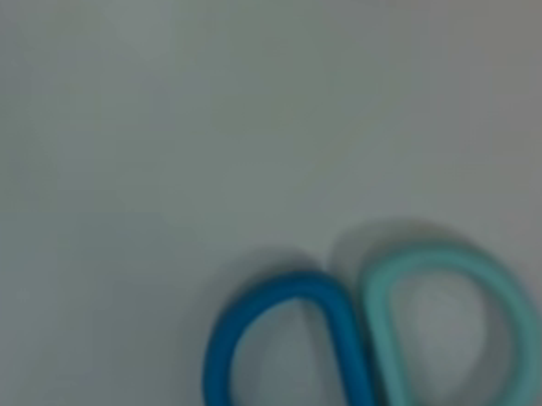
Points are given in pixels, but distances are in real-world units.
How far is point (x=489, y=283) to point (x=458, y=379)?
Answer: 16mm
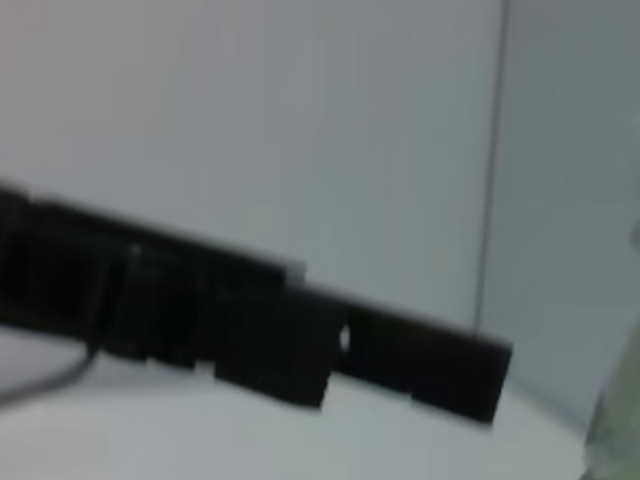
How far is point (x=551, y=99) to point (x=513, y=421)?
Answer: 197mm
